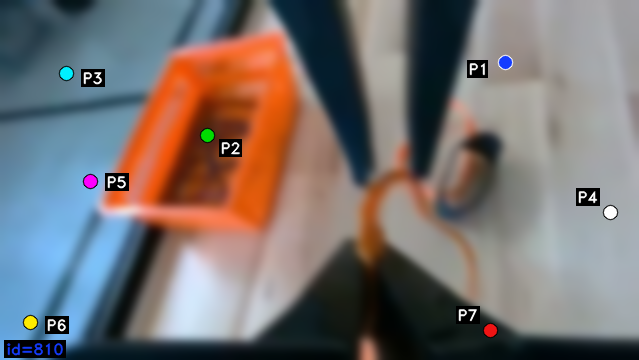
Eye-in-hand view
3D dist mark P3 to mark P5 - 43.3 in
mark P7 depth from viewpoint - 2.3 in
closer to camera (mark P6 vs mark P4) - mark P4
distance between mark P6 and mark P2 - 66.4 in
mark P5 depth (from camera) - 74.9 in
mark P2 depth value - 14.1 in
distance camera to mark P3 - 102.2 in
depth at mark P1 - 11.2 in
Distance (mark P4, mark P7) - 7.7 in
